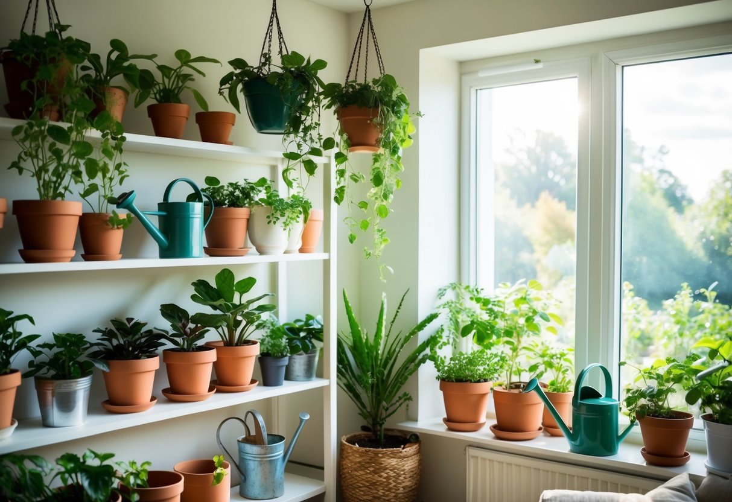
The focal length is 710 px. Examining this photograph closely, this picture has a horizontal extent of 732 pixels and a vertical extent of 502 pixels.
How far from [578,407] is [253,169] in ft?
5.08

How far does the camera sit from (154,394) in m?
2.51

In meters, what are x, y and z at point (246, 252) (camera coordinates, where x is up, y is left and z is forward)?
(-0.01, 0.41, 2.46)

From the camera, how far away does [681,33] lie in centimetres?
276

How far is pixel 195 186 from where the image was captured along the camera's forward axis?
2301 millimetres

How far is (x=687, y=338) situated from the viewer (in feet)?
9.16

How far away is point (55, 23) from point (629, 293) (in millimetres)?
2333

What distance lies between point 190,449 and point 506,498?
1261mm

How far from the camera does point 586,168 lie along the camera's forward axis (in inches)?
117

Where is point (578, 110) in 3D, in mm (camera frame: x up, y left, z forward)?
(595, -897, 3002)

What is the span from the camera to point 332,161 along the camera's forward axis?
2.67 meters

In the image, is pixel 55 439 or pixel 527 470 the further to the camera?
pixel 527 470

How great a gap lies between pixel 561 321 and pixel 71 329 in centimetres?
195

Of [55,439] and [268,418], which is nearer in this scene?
[55,439]

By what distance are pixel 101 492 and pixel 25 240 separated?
70cm

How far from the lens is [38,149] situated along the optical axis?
205cm

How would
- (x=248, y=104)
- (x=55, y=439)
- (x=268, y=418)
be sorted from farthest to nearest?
(x=268, y=418)
(x=248, y=104)
(x=55, y=439)

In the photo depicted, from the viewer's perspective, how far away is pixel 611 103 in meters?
2.92

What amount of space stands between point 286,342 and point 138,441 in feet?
2.02

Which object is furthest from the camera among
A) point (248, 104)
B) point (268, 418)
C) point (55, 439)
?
point (268, 418)

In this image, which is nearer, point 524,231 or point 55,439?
point 55,439

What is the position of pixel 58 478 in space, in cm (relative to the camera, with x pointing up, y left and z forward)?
(-71, 95, 220)

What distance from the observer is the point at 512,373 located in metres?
3.09
